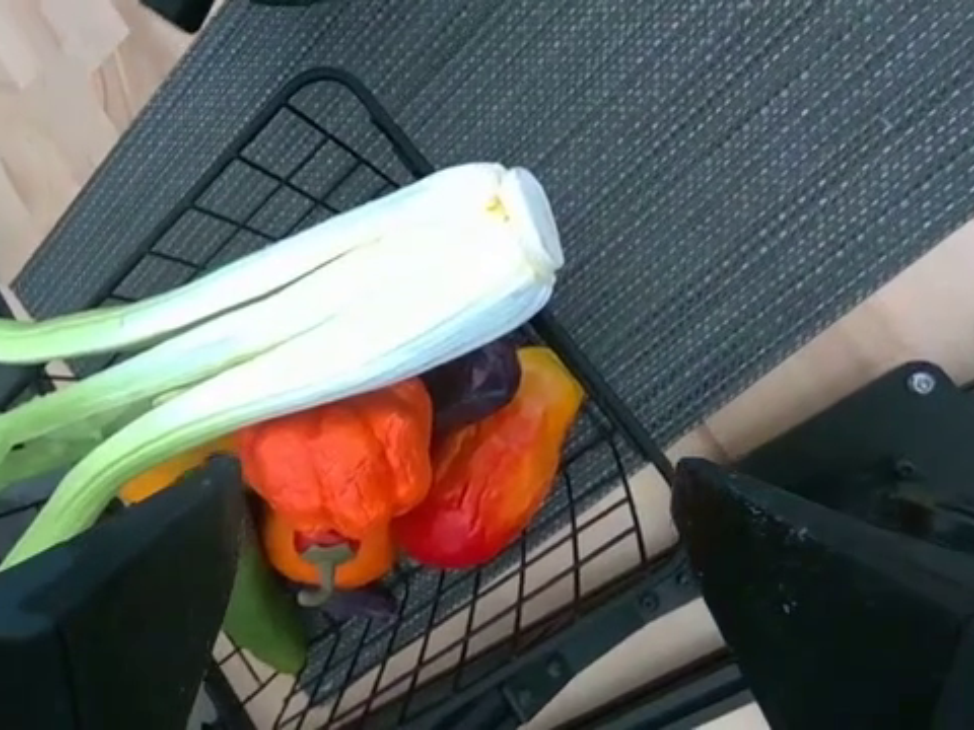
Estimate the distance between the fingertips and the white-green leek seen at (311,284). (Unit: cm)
Around 11.9 centimeters.
